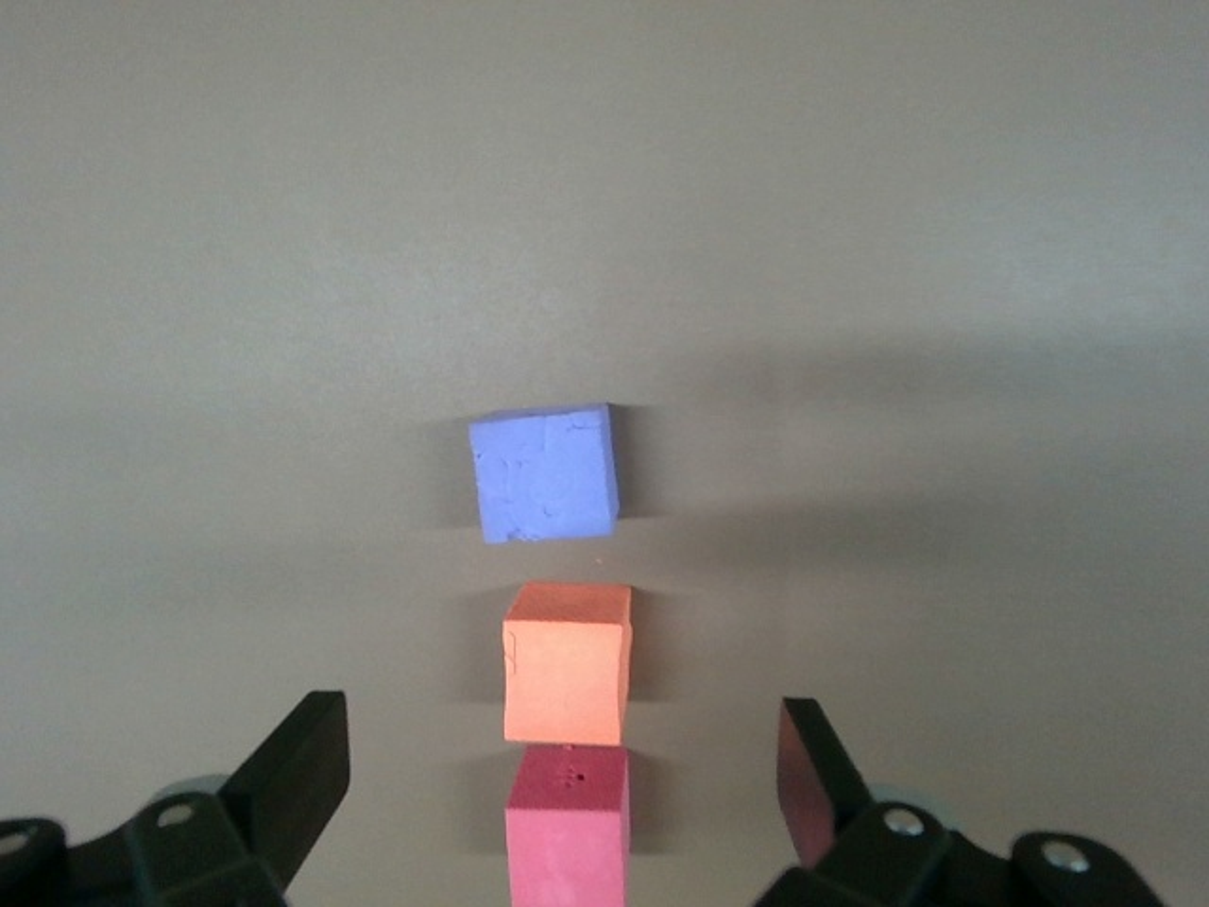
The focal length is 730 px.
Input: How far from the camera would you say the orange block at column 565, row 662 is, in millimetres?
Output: around 365mm
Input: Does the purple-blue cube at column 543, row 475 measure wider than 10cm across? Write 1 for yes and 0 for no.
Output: 0
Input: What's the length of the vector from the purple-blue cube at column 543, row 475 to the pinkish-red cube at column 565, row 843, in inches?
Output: around 7.6in
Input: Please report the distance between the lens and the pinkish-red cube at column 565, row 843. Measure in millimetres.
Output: around 376mm
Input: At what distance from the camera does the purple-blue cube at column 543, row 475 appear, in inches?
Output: around 13.5in
